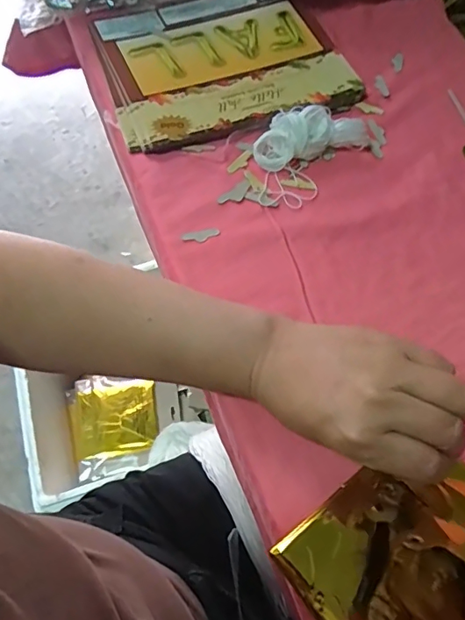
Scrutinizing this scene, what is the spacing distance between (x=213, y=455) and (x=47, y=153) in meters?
1.286

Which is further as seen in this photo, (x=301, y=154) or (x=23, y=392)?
(x=23, y=392)

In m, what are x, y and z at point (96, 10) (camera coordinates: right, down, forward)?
(-0.120, -0.261, 0.458)

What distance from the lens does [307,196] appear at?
389 millimetres

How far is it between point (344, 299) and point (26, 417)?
0.646 metres

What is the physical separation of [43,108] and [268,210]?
4.595 ft

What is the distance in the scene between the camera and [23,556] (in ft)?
0.677

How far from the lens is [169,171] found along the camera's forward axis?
393mm

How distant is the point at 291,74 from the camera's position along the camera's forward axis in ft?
1.439

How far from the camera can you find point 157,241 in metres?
0.363

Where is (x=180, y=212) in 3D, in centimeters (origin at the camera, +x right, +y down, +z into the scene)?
(-3.9, -7.1, 37.3)

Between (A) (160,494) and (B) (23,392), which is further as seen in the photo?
(B) (23,392)

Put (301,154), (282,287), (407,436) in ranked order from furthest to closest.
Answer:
(301,154) → (282,287) → (407,436)

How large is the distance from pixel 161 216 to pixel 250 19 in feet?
0.743

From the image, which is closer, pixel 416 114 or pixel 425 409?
pixel 425 409

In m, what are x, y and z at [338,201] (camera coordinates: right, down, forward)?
(0.082, -0.083, 0.386)

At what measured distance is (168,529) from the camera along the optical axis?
40.5 centimetres

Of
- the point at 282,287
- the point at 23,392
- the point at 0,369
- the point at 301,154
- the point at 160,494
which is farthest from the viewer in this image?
the point at 0,369

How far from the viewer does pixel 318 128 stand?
1.300 ft

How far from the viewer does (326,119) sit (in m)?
0.398

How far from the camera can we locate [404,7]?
0.493 meters

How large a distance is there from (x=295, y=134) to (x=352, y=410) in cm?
24.5

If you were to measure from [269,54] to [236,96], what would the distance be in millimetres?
61
